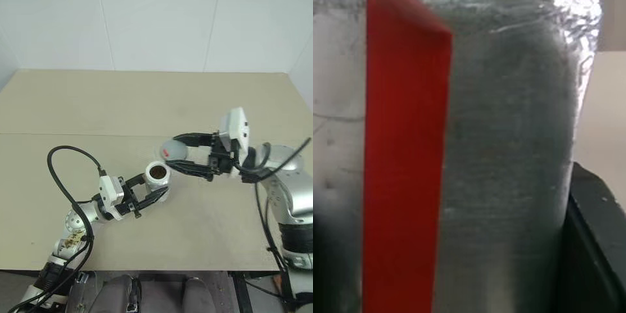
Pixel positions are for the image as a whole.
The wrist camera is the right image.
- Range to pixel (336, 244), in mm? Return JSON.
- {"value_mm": 70}
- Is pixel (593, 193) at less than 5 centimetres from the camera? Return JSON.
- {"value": false}
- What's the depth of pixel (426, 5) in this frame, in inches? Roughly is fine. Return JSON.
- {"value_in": 2}
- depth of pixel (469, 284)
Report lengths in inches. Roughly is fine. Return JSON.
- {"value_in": 3}
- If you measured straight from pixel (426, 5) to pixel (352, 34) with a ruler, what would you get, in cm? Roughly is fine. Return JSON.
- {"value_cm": 1}
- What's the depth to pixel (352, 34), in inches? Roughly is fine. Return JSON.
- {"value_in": 2}
